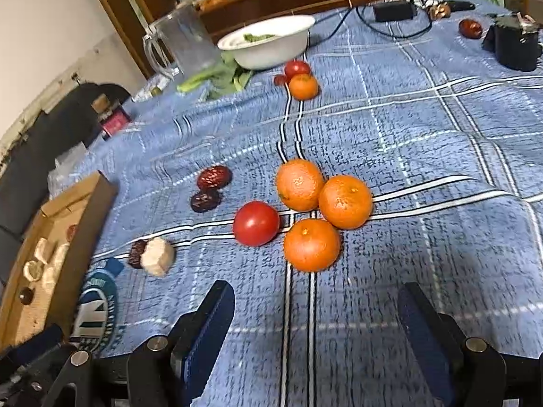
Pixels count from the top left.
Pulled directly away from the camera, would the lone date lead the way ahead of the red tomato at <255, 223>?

Yes

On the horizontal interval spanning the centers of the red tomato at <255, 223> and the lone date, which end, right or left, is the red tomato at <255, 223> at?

Left

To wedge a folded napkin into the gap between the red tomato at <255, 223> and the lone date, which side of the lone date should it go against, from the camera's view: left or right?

Left

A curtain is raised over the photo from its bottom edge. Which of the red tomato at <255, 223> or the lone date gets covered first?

The red tomato

